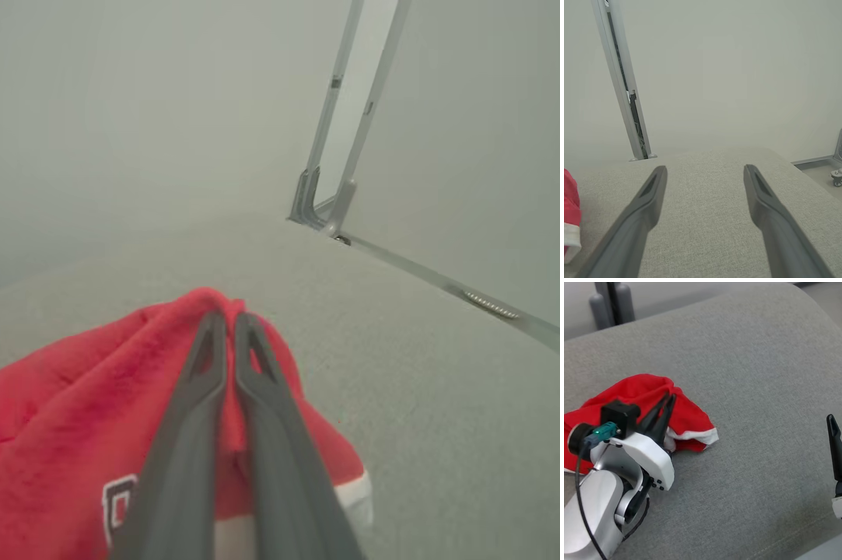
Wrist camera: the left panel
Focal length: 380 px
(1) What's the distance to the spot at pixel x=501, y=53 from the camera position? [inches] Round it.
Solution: 35
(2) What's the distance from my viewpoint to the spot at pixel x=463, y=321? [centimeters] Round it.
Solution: 44
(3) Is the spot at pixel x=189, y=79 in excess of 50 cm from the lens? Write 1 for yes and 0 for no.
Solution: 1
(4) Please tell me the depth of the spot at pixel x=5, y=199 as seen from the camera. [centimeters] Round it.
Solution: 54
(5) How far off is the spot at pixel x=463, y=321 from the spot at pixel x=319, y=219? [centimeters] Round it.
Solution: 97
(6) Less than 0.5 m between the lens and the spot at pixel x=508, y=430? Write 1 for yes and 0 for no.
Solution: 1
